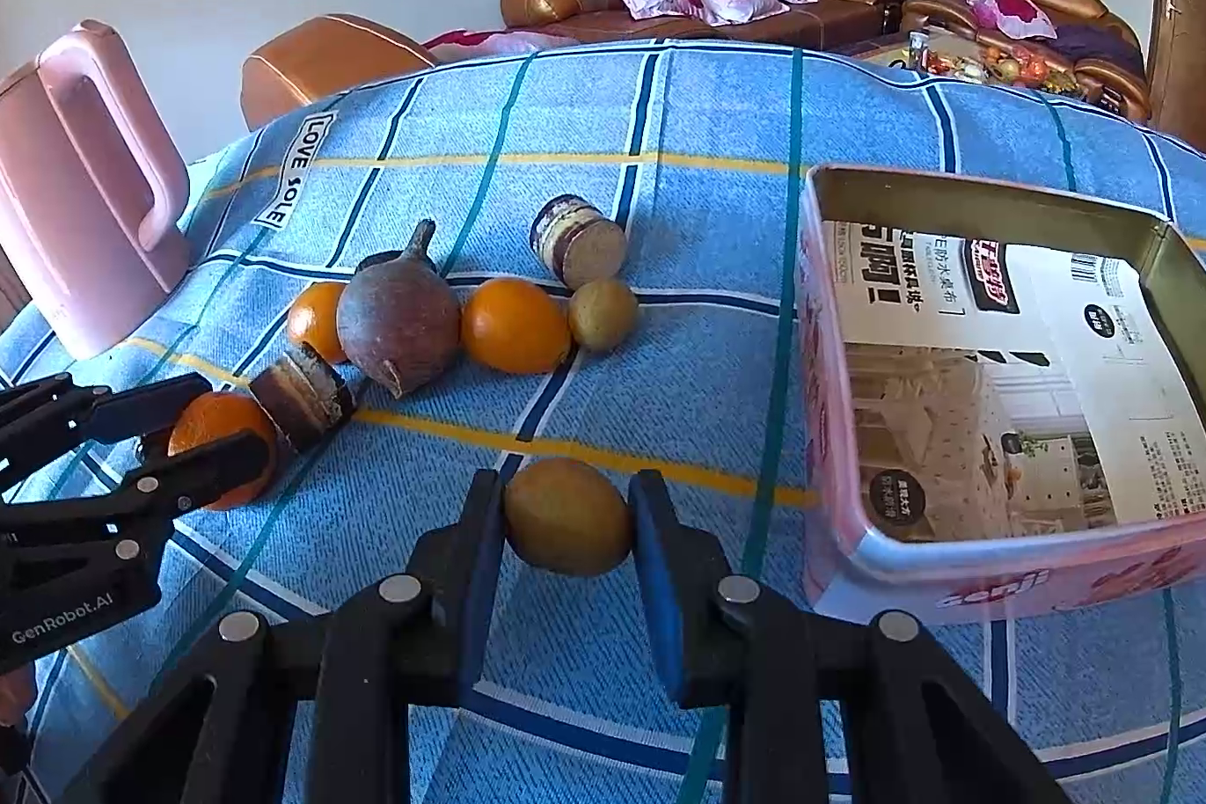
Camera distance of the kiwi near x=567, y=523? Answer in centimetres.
10.6 cm.
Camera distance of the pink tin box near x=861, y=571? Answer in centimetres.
9.0 cm.
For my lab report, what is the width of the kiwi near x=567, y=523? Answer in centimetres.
About 2.6 cm across.
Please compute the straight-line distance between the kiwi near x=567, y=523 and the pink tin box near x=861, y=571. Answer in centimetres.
Around 6.2 cm.
